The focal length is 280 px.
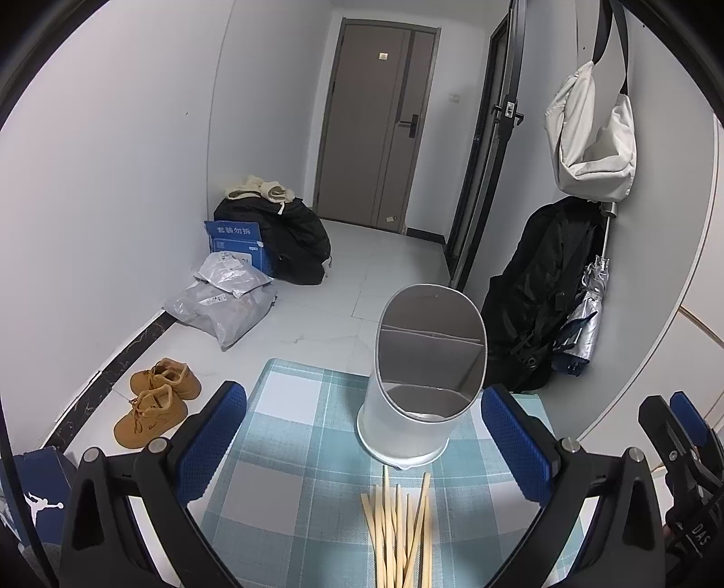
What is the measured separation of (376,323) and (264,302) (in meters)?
0.50

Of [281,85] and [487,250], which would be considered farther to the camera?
[281,85]

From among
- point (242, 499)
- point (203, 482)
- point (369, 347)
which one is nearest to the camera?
point (203, 482)

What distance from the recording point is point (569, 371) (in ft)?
1.33

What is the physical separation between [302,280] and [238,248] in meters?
0.38

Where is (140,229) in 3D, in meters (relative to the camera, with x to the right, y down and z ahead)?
(-0.770, -0.275, 0.719)

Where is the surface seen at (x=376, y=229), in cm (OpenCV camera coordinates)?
(13.5, -70.9, 245.5)

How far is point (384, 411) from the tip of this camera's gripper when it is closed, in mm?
129

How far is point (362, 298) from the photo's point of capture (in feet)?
4.66

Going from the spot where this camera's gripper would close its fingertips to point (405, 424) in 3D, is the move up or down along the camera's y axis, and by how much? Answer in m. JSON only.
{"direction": "down", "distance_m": 0.069}

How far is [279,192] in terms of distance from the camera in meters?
1.19

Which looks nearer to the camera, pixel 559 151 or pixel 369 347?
pixel 559 151

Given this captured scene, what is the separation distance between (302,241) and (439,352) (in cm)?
112.4

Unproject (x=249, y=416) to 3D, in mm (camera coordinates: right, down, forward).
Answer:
(-137, 132, 303)

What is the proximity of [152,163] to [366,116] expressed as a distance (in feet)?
6.24

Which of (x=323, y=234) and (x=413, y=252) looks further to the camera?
(x=413, y=252)

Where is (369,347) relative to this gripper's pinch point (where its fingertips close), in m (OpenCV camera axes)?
(0.035, 0.120, 0.983)

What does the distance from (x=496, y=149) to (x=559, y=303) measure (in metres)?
0.63

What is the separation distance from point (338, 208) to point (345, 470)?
8.149 ft

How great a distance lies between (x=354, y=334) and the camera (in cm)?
116.7

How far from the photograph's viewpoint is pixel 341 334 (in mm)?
1155

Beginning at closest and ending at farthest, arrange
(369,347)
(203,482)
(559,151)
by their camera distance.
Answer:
1. (203,482)
2. (559,151)
3. (369,347)

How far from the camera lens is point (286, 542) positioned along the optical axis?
0.615 feet

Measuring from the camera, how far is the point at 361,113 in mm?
1971

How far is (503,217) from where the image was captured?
3.202ft

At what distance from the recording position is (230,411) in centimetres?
9.0

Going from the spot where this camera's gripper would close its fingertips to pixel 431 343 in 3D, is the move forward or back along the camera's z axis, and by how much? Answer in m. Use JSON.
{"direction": "forward", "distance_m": 0.134}
